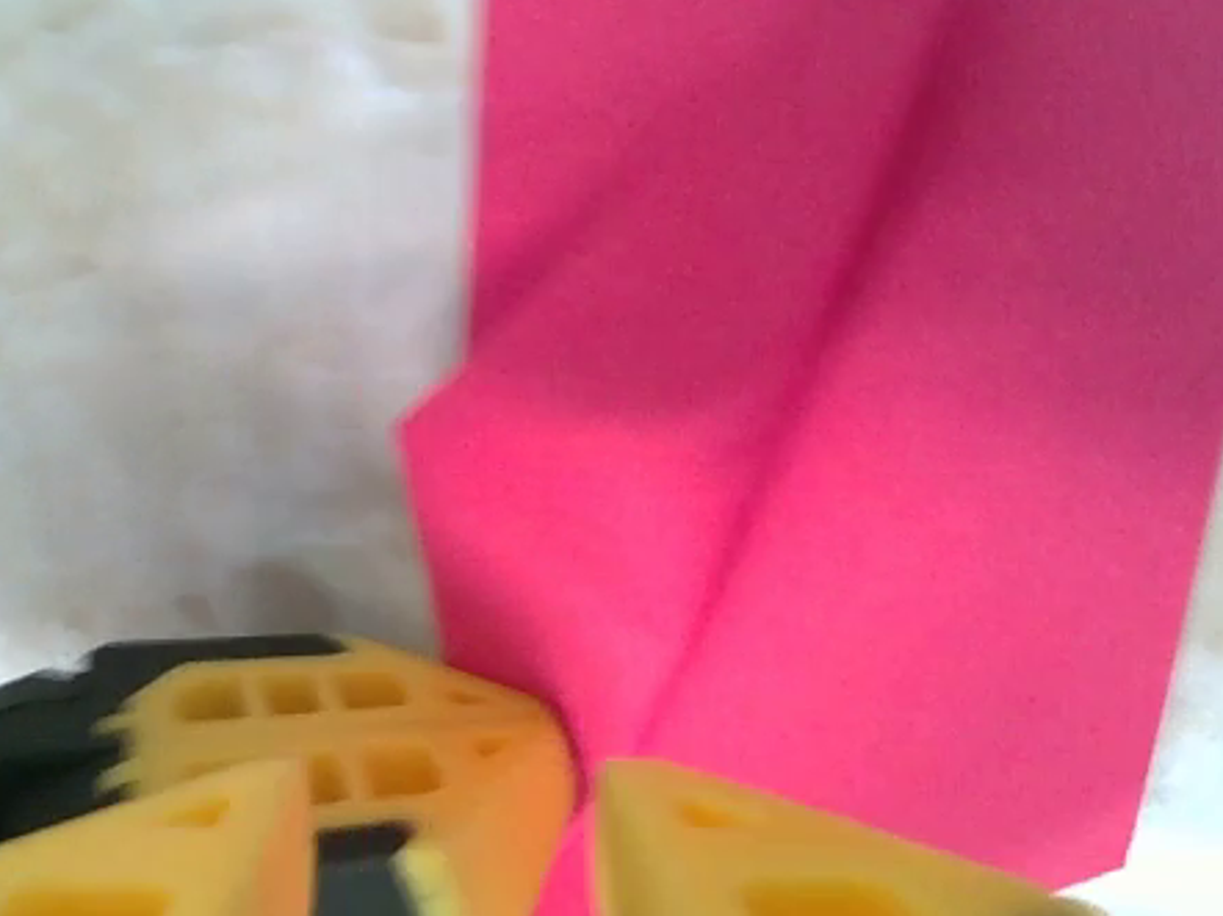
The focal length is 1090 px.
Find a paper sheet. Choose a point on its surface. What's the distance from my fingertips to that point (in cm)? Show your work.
Where the fingertips would meet: pixel (459, 807), depth ≈ 9.3 cm
Paper sheet: pixel (895, 330), depth ≈ 13.2 cm
Forward = object depth - fingertip depth = 13.2 - 9.3 = 3.9 cm
Right of the fingertips ≈ 5.3 cm
Down from the fingertips ≈ -4.3 cm
Distance = √(forward² + right² + down²) = √(3.9² + 5.3² + (-4.3)²) = 7.9 cm
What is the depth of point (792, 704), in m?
0.15
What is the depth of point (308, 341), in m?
0.18
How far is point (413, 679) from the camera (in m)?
0.17
